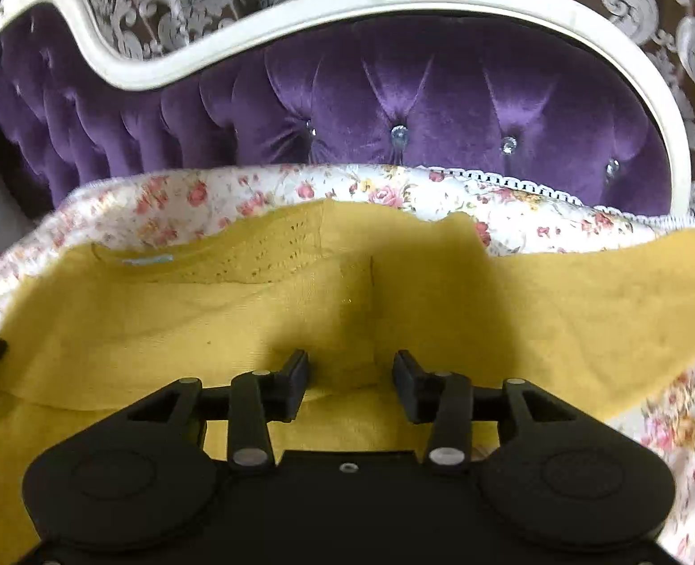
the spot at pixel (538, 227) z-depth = 0.21 metres.
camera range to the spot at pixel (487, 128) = 0.23 metres.
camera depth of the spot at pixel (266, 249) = 0.22 metres.
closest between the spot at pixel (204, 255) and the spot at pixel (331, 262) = The spot at pixel (331, 262).
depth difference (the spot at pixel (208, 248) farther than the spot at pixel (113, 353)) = 0.06 metres.
